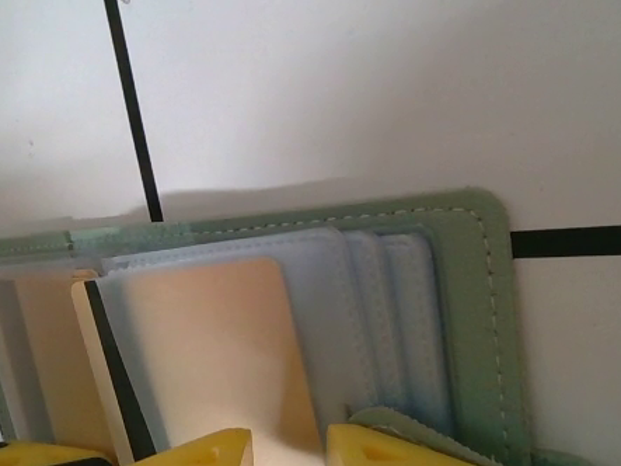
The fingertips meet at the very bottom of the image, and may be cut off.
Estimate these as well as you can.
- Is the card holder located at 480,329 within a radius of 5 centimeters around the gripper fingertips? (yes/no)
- yes
